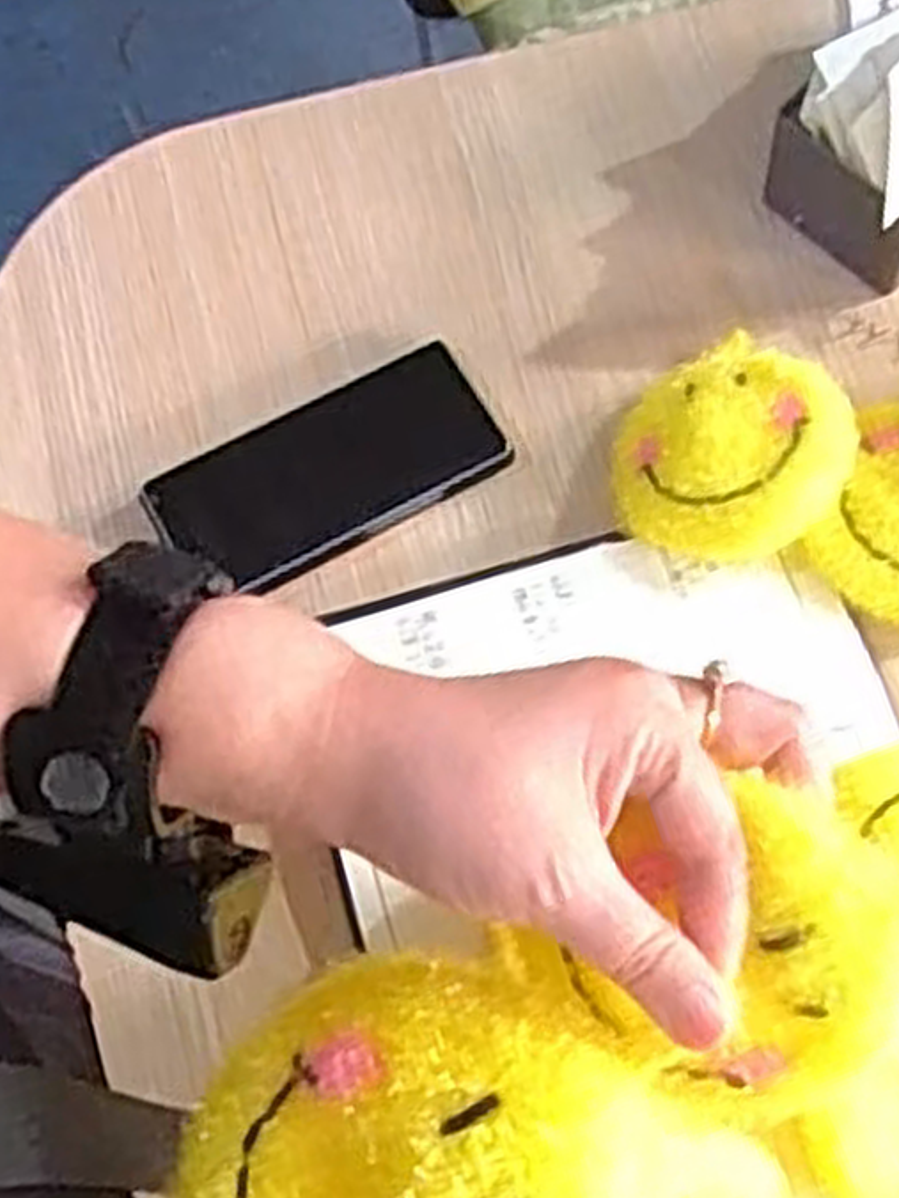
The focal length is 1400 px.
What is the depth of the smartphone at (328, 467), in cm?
66.6
